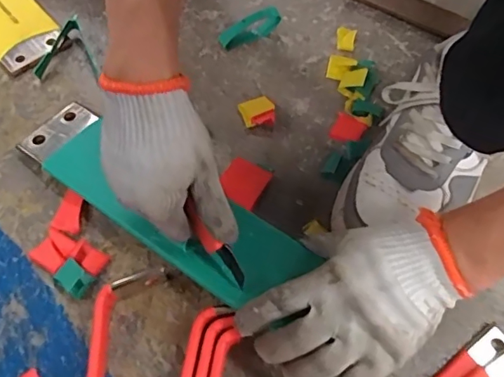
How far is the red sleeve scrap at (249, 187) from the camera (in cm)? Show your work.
Edges: (257, 164), (233, 202)
Real size ≈ 4.5 cm
Size in pixels = √((257 - 233)² + (202 - 164)²) = 45 px
Focal length ≈ 500 px
Distance from the camera = focal length · real size / size in pixels = 500 · 4.5 / 45 = 50.0 cm
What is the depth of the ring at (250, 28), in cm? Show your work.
Edges: (220, 44), (281, 15)
Real size ≈ 8.2 cm
Size in pixels = √((281 - 220)² + (44 - 15)²) = 68 px
Distance from the camera = focal length · real size / size in pixels = 500 · 8.2 / 68 = 60.3 cm
